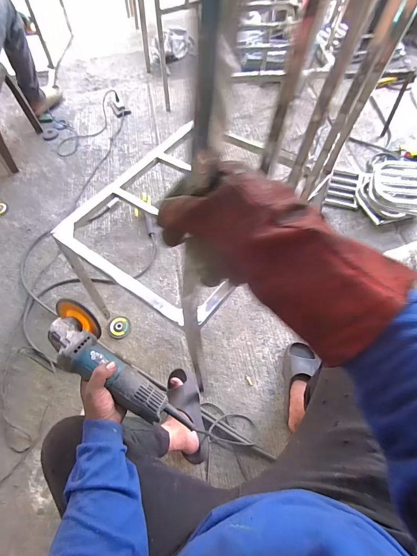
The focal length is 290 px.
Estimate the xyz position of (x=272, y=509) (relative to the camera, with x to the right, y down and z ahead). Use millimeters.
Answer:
(78, 289, 341)

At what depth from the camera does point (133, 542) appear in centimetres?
34.6

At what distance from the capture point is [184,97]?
2.055 meters

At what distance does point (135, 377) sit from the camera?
477 mm

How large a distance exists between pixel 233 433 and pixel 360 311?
0.815 metres

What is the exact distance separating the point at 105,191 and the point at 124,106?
1.358 meters

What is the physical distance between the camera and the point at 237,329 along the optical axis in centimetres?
113.5

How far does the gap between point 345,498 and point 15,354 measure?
3.927ft

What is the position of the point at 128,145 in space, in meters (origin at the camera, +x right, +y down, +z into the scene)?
(-0.466, -0.730, 1.739)

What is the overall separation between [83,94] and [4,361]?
1.829 meters

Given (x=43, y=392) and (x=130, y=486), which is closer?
(x=130, y=486)

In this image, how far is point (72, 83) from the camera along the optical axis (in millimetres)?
2128

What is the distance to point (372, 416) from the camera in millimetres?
266

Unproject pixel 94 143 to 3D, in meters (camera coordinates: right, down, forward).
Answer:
(-0.676, -0.761, 1.760)

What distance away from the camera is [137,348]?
109.4cm

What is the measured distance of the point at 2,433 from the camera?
0.908 m

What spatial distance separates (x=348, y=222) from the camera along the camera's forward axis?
144.2 centimetres

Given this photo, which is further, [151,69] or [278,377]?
[151,69]

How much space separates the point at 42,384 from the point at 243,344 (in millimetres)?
765

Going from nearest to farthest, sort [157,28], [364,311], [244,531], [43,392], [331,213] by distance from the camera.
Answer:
[364,311]
[244,531]
[43,392]
[331,213]
[157,28]

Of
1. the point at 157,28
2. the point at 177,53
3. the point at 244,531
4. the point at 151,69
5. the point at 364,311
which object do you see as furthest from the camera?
the point at 177,53

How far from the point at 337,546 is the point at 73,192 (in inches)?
66.40

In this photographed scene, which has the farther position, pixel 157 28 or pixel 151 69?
pixel 151 69
